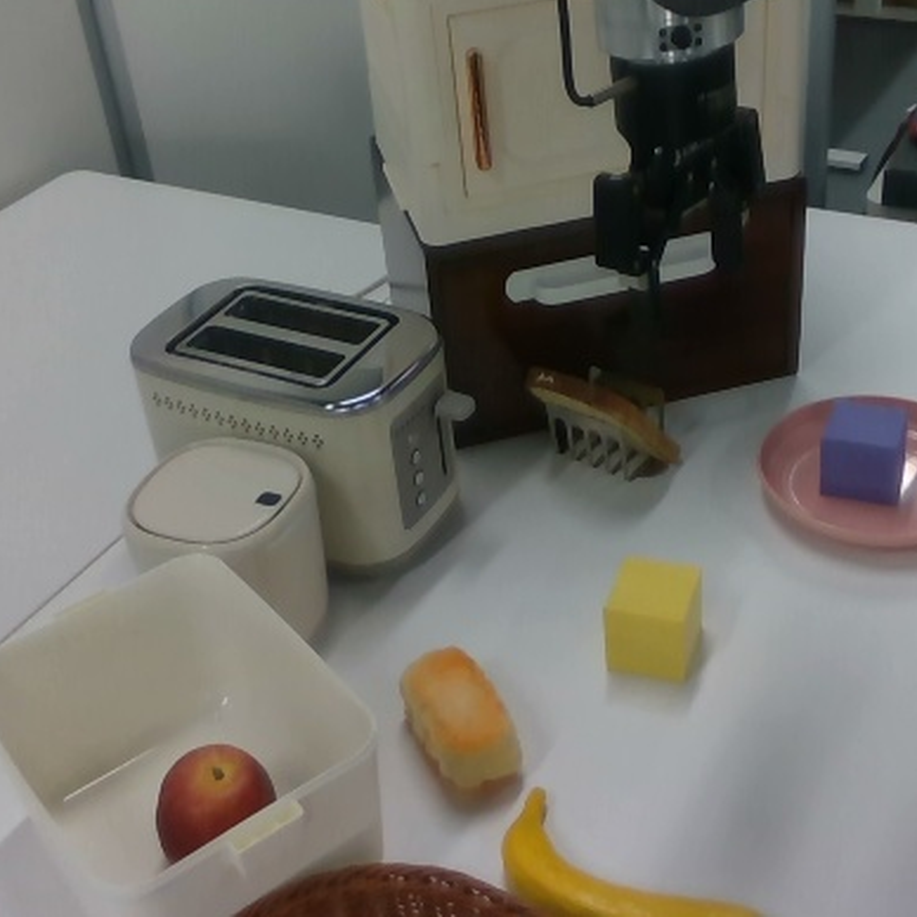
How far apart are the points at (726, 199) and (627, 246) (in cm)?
11.9
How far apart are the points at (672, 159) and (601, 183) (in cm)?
4.9
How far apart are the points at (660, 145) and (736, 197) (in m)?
0.098
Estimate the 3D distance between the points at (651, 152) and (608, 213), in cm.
4.5
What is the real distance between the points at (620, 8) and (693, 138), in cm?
8.9
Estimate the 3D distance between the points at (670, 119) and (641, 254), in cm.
8.5
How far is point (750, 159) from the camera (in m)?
0.939
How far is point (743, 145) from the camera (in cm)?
93.6
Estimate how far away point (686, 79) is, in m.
0.837
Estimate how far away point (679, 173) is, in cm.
88.0
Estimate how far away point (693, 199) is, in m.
0.901
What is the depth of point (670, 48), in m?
0.822
